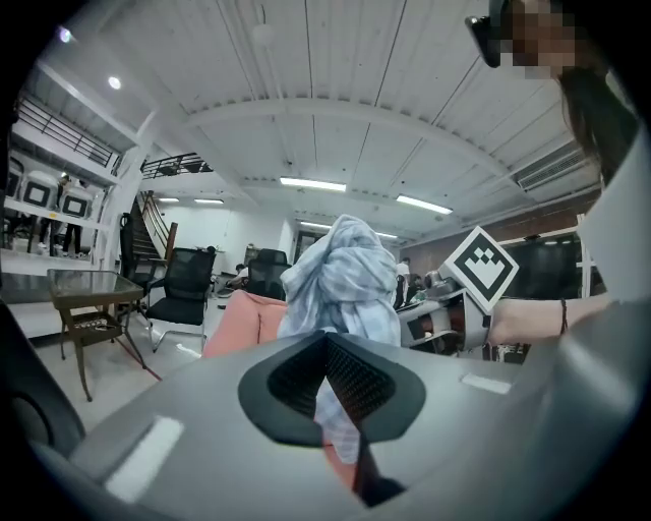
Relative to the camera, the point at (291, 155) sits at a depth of 97.8 inches.
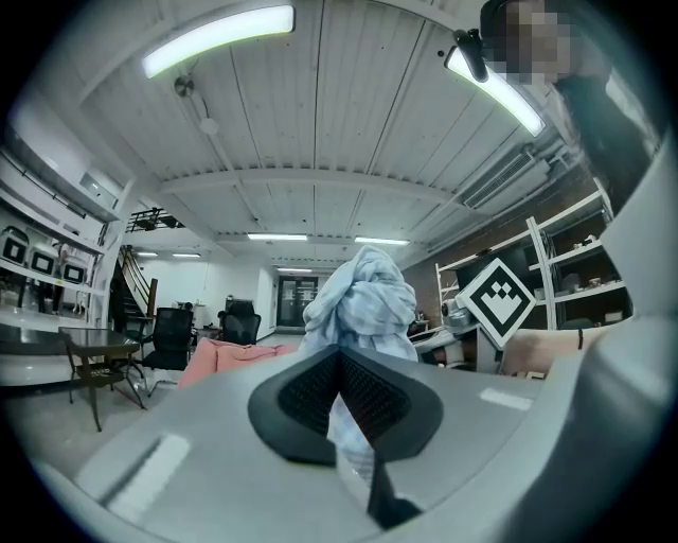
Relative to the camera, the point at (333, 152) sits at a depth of 69.9 inches.
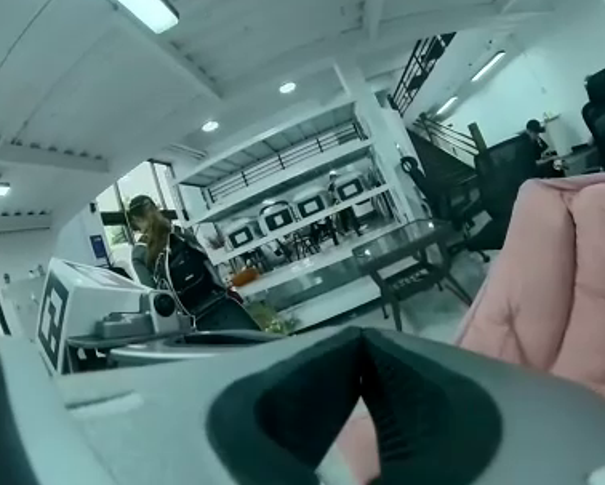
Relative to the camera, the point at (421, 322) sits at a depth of 66.4 inches.
